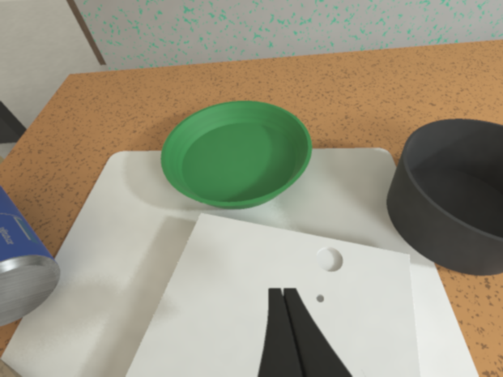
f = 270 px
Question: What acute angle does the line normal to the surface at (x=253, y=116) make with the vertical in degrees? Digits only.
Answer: 62

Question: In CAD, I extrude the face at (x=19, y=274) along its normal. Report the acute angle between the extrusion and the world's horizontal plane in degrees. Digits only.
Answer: 0

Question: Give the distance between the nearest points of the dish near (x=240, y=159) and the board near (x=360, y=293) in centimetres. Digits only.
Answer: 0.7

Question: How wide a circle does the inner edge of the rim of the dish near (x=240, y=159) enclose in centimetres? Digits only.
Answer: 12.9

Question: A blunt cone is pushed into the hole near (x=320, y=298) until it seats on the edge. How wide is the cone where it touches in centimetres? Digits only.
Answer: 0.5

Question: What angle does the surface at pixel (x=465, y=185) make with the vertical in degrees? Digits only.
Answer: 90

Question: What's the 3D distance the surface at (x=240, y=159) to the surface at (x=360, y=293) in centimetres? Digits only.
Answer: 15.3

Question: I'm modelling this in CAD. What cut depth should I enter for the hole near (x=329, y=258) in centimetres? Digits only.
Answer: 0.3

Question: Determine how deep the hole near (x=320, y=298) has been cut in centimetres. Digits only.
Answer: 0.3

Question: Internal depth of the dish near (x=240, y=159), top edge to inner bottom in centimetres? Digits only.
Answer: 1.9

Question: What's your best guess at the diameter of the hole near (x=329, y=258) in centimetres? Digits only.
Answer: 1.7

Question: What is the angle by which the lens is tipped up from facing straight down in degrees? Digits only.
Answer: 38

